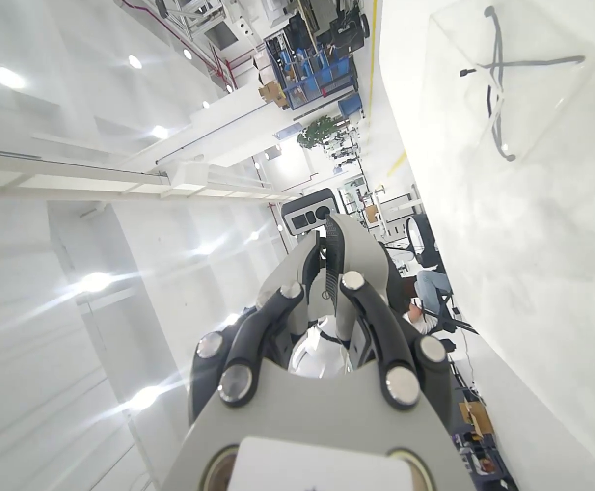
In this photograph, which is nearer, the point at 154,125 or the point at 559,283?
the point at 559,283

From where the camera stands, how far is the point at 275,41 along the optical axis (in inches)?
159.07

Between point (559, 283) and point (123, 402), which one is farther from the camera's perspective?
point (123, 402)

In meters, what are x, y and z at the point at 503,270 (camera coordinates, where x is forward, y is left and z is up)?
(0.223, -0.232, -0.028)

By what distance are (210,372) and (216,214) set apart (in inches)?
237.07

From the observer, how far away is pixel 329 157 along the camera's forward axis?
6413 millimetres

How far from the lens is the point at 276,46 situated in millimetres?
4094

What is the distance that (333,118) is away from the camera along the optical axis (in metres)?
5.405

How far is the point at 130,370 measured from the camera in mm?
4004

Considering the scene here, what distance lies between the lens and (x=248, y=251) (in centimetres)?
612.3

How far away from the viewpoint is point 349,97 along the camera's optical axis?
4.791 meters

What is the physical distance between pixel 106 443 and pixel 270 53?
276.79 inches

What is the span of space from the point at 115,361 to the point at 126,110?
14.606 feet

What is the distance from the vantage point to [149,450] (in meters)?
4.023

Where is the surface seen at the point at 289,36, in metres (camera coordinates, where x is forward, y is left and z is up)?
(3.669, 0.125, 3.766)

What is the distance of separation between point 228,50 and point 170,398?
784.4 centimetres

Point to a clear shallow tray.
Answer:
(566, 96)

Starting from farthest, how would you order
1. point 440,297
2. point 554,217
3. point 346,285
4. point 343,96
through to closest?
point 343,96, point 440,297, point 554,217, point 346,285
